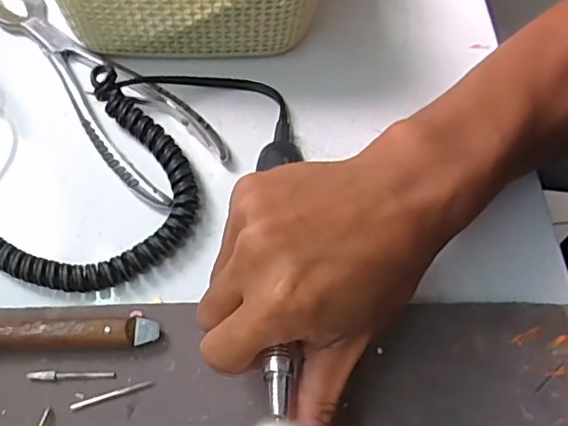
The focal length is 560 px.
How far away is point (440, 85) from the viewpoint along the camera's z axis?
1.206 ft

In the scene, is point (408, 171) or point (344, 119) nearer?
point (408, 171)

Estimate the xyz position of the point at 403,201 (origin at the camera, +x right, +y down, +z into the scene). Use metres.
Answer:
(0.049, -0.004, 0.245)

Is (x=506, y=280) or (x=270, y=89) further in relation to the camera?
(x=270, y=89)

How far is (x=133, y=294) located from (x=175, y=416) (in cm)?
6.8

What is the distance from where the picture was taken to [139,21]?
0.318 meters

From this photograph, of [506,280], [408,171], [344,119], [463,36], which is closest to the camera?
[408,171]

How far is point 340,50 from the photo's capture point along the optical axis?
1.210 feet

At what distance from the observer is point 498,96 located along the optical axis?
28.9 cm

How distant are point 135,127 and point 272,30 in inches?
3.80

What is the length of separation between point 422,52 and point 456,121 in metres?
0.113

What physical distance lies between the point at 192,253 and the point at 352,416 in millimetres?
118

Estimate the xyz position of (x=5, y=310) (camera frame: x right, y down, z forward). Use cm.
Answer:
(-14.8, 5.1, 27.9)

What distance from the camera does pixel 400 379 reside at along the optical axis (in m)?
0.280

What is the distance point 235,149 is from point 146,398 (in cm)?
15.1

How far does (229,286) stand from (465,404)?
13.8 centimetres

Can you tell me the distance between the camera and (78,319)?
0.270 metres

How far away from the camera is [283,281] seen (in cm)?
20.8

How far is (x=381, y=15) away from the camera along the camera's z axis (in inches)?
15.14

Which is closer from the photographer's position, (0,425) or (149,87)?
(0,425)

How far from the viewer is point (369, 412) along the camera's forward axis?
27.3cm

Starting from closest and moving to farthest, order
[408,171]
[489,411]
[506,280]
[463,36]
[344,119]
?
1. [408,171]
2. [489,411]
3. [506,280]
4. [344,119]
5. [463,36]

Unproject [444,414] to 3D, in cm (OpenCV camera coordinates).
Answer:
(7.6, 9.8, 27.7)
